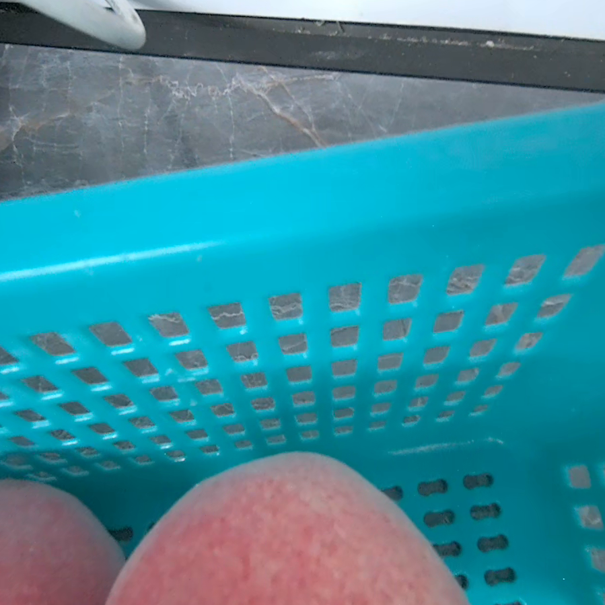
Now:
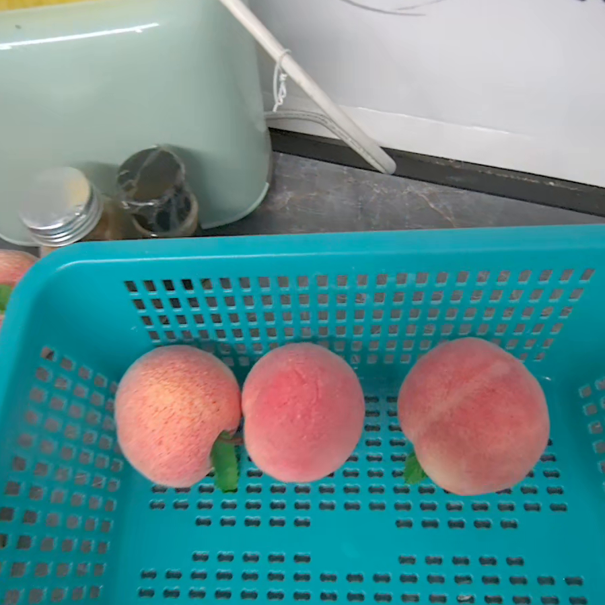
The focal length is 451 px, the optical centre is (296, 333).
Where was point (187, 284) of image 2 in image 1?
out of view
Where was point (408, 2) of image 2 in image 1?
out of view
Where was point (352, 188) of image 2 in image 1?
[135, 95]
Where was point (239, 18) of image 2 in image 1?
out of view
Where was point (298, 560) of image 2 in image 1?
out of view
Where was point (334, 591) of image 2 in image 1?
out of view
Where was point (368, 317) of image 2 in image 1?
[56, 416]
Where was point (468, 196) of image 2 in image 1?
[343, 84]
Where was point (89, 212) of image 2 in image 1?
out of view
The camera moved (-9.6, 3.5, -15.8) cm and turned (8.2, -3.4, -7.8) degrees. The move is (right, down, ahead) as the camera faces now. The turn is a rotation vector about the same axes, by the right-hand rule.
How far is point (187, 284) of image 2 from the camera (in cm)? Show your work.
In image 1: out of view, so can't triangulate
Estimated depth ≈ 25.5 cm
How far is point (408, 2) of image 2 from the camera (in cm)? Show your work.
In image 1: out of view, so can't triangulate
Estimated depth ≈ 33.6 cm
